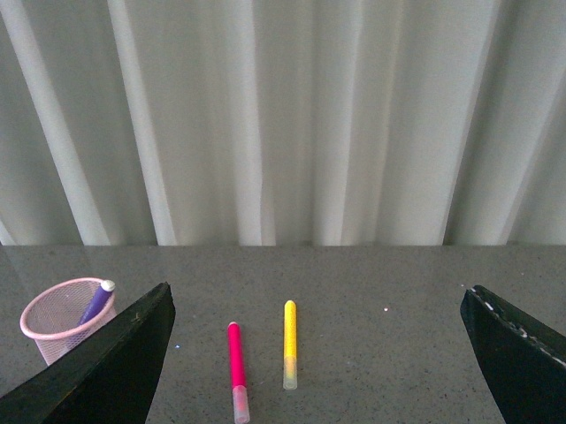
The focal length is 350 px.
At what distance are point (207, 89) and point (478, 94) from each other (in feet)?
1.330

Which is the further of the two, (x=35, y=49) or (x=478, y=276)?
(x=478, y=276)

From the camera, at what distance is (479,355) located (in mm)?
91

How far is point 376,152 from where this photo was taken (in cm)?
60.2

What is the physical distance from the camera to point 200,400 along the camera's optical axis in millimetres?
383

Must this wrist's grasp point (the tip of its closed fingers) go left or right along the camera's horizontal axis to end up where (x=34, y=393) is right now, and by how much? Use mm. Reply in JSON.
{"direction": "left", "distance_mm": 52}

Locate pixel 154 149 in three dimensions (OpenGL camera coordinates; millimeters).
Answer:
(-203, 105, -553)

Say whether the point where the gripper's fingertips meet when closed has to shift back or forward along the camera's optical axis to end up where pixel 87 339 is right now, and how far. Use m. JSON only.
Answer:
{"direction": "back", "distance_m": 0.025}

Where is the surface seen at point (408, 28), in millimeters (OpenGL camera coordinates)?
(180, 270, -502)

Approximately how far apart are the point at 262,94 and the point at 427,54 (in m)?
0.246

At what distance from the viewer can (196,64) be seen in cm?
52.9

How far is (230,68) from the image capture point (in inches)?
20.52

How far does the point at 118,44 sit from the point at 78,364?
1.705 ft

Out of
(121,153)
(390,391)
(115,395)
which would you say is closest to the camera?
(115,395)

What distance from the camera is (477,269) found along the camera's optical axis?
580 millimetres

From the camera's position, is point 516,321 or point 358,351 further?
point 358,351

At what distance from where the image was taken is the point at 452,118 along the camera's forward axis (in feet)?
1.723

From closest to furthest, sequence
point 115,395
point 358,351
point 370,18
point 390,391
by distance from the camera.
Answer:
point 115,395 → point 390,391 → point 358,351 → point 370,18

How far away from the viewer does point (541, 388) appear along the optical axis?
72 mm

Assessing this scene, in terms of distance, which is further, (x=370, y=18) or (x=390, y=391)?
(x=370, y=18)

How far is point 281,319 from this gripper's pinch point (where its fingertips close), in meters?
0.405

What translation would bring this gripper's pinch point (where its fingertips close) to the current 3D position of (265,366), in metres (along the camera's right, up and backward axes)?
(-0.029, -0.157, -0.320)

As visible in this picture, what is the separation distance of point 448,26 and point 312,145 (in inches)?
10.01

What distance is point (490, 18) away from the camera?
0.446 meters

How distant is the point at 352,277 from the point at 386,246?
121mm

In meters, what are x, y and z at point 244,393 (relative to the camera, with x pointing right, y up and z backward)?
(-0.041, -0.189, -0.373)

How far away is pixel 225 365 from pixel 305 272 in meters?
0.210
